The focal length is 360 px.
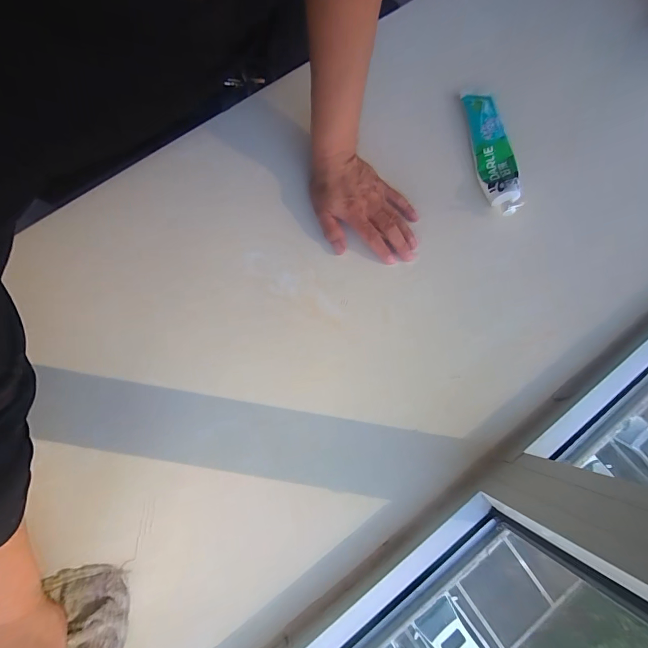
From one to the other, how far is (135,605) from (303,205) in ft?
1.730

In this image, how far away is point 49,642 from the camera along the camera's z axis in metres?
0.362

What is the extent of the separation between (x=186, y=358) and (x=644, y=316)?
2.089 feet

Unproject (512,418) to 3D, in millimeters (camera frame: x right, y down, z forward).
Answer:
(244, 123, 461)

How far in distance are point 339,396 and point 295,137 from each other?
14.41 inches

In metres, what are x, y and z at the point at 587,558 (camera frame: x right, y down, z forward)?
(0.199, 0.177, 0.268)

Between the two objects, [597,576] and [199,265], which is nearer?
[597,576]

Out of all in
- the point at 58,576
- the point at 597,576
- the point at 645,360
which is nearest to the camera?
the point at 597,576

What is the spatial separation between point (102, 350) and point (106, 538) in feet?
0.715

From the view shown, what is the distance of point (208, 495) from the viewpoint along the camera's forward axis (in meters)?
0.443

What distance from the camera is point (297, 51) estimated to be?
19.94 inches

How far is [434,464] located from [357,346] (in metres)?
0.176

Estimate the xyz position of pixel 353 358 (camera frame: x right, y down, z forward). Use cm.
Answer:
(3.9, 4.6, 47.8)

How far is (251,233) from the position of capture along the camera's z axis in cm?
49.9

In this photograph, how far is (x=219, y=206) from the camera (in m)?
0.498

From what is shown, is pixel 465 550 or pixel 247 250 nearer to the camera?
pixel 465 550

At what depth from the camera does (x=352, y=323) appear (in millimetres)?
484

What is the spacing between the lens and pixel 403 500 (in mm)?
428

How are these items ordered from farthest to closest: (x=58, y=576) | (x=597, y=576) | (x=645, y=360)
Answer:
(x=645, y=360) → (x=58, y=576) → (x=597, y=576)

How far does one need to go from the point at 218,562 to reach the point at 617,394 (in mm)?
540

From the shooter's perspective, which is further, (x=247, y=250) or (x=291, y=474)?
(x=247, y=250)

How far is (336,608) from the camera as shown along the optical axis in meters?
0.400

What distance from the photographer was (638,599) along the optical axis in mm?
233
